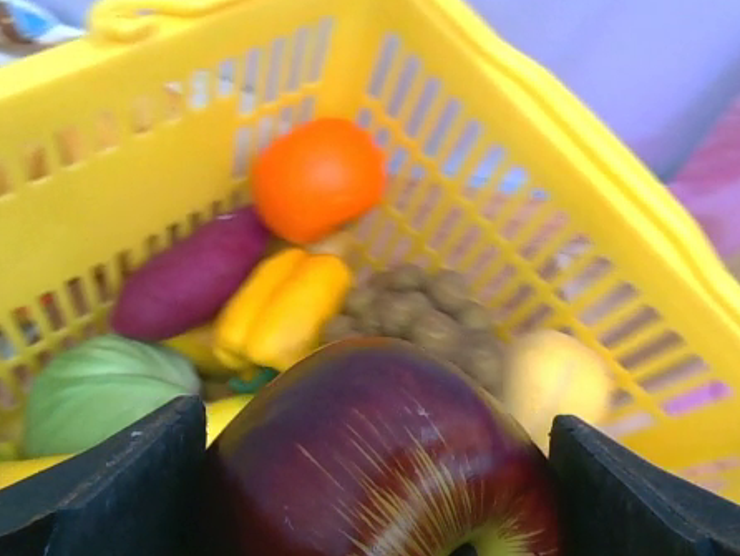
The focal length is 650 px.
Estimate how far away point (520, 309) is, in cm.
37.1
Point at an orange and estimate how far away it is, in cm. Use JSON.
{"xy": [322, 175], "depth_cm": 34.3}
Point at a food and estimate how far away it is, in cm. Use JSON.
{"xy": [389, 465], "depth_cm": 10.7}
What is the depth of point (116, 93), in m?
0.264
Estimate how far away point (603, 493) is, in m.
0.106
